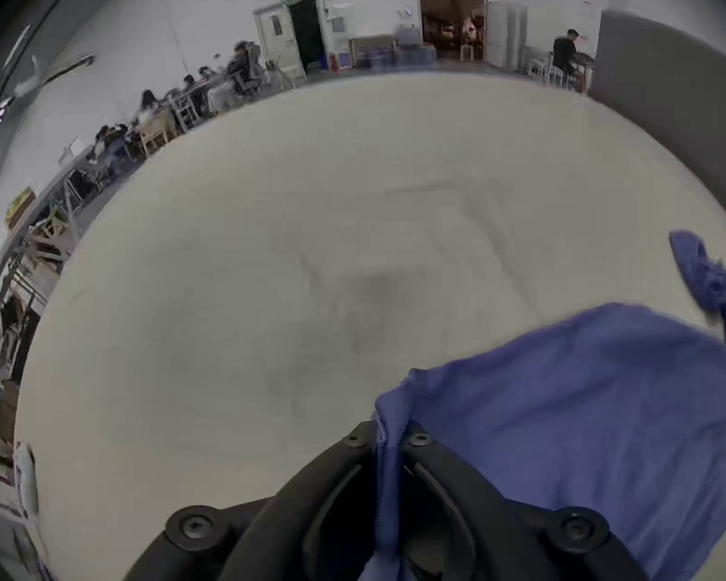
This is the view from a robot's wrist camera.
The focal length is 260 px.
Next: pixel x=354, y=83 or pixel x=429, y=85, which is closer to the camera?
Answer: pixel x=429, y=85
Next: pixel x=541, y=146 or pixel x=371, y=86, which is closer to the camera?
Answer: pixel x=541, y=146
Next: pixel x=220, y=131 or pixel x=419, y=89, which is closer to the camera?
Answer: pixel x=419, y=89
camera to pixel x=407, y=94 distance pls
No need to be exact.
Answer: 55 centimetres
